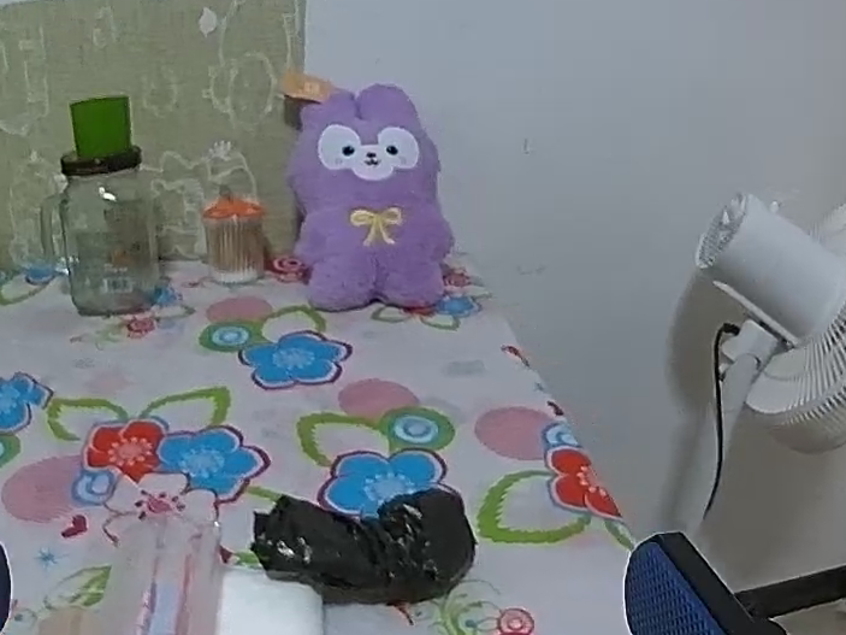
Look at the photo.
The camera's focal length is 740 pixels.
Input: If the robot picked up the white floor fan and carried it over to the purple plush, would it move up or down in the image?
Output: up
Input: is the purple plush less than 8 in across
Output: yes
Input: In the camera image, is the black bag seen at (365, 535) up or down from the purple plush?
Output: down
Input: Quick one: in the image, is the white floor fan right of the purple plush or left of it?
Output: right
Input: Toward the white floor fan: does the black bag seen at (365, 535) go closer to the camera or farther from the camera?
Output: farther
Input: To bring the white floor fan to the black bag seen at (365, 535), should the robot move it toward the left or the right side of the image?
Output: left
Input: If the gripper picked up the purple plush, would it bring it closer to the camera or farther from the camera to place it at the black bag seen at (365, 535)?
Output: closer
